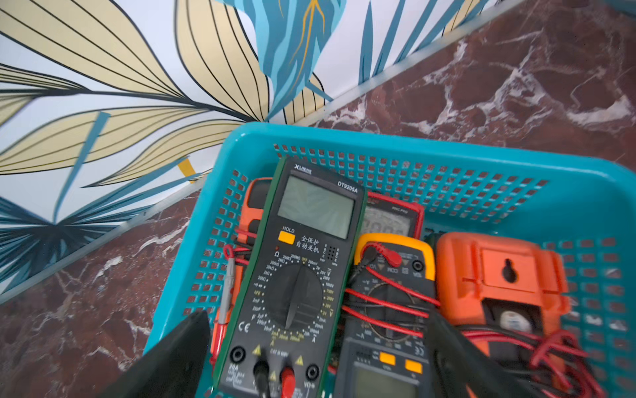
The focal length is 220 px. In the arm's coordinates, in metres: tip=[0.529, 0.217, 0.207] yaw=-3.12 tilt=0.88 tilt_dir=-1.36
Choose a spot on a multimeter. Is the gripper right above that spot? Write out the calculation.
Multimeter: pixel (383, 361)
Where the gripper would land: (340, 311)
Offset right in the image ≈ 0.029 m
Offset up in the image ≈ -0.029 m
Image right, in the arm's axes = (cos(yaw), sin(yaw)) = (cos(-3.12), sin(-3.12)) = (-1.000, -0.022)
Image up, in the arm's axes = (-sin(yaw), cos(yaw)) = (0.022, -1.000)
Move = offset right × image right + offset up × image up = 0.029 × (-1.000, -0.022) + (-0.029) × (0.022, -1.000) = (-0.030, 0.028) m
Goal = tip + move = (0.529, 0.217) + (-0.030, 0.028) = (0.499, 0.245) m
Length of the move = √((-0.030)² + 0.028²) = 0.041 m
Lined up (within 0.02 m)? 0.041 ≥ 0.02, so no
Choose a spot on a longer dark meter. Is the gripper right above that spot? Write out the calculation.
Longer dark meter: pixel (281, 329)
Where the gripper would land: (340, 311)
Offset right in the image ≈ -0.041 m
Offset up in the image ≈ -0.011 m
Image right, in the arm's axes = (cos(yaw), sin(yaw)) = (cos(-3.12), sin(-3.12)) = (-1.000, -0.022)
Image up, in the arm's axes = (-sin(yaw), cos(yaw)) = (0.022, -1.000)
Move = offset right × image right + offset up × image up = -0.041 × (-1.000, -0.022) + (-0.011) × (0.022, -1.000) = (0.041, 0.012) m
Goal = tip + move = (0.529, 0.217) + (0.041, 0.012) = (0.570, 0.229) m
Length of the move = √(0.041² + 0.012²) = 0.043 m
Lined up (within 0.02 m)? 0.043 ≥ 0.02, so no
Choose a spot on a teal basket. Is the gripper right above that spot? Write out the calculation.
Teal basket: pixel (555, 201)
Where the gripper would land: (340, 311)
Offset right in the image ≈ 0.186 m
Offset up in the image ≈ 0.081 m
Image right, in the arm's axes = (cos(yaw), sin(yaw)) = (cos(-3.12), sin(-3.12)) = (-1.000, -0.022)
Image up, in the arm's axes = (-sin(yaw), cos(yaw)) = (0.022, -1.000)
Move = offset right × image right + offset up × image up = 0.186 × (-1.000, -0.022) + 0.081 × (0.022, -1.000) = (-0.184, -0.085) m
Goal = tip + move = (0.529, 0.217) + (-0.184, -0.085) = (0.345, 0.132) m
Length of the move = √((-0.184)² + (-0.085)²) = 0.203 m
Lined up (within 0.02 m)? 0.203 ≥ 0.02, so no
